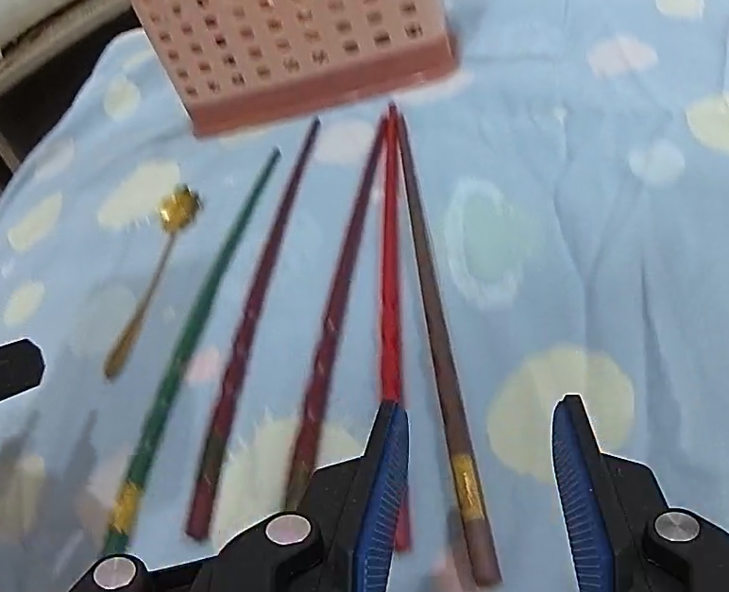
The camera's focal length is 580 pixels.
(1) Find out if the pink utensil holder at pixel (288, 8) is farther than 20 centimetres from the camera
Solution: yep
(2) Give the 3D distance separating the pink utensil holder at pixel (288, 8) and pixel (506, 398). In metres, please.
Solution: 0.245 metres
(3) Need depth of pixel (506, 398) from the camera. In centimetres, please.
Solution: 18.1 centimetres
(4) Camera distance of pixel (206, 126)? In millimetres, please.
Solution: 373 millimetres
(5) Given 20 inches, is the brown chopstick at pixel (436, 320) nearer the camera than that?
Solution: yep
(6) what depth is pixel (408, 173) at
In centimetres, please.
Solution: 27.1 centimetres
